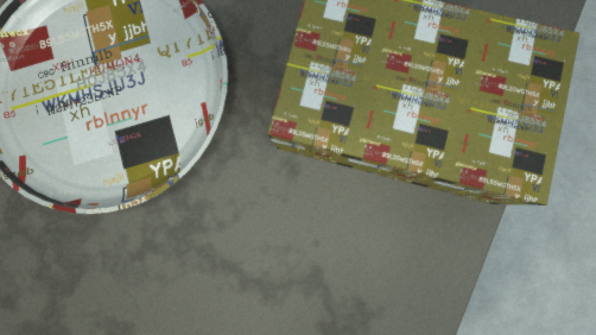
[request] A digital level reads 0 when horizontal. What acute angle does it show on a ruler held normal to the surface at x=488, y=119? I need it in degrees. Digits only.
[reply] 90
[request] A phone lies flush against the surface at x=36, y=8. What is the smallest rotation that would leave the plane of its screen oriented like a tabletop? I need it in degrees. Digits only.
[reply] 30
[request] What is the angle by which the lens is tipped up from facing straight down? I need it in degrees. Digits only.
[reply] 5
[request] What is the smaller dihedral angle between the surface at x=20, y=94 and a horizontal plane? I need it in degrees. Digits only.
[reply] 0
